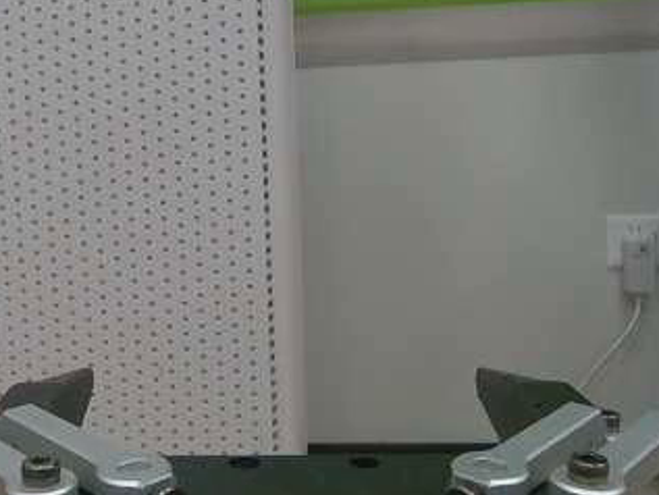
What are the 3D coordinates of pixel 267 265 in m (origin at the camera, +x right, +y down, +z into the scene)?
(-0.065, 0.018, 0.839)

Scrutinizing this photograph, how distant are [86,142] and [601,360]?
94.8 centimetres

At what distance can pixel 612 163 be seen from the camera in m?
1.35

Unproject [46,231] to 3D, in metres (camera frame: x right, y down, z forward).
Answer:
(-0.295, -0.016, 0.830)

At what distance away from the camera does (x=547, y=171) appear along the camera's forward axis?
4.427 feet

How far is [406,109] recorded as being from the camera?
1334mm

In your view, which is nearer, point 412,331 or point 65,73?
point 65,73

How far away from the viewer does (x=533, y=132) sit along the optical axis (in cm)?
133.9

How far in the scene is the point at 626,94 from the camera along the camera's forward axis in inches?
52.34

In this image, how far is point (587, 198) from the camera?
1356 millimetres

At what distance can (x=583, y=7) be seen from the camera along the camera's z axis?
1.31 meters

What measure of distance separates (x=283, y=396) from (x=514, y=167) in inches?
25.89

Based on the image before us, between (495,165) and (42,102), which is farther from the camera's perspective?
(495,165)

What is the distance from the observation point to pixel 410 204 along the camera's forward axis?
53.53 inches

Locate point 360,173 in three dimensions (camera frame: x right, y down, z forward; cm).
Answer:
(4.9, -12.1, 135.1)

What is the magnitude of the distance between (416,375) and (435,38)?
55.6cm

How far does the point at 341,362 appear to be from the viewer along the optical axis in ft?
4.60

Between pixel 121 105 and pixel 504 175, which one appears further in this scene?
pixel 504 175

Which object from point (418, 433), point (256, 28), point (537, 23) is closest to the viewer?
point (256, 28)

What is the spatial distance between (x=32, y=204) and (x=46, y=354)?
0.524 feet

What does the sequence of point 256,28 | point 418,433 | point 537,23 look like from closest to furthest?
point 256,28, point 537,23, point 418,433

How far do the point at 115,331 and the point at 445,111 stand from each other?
710 mm

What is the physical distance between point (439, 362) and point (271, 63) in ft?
2.43
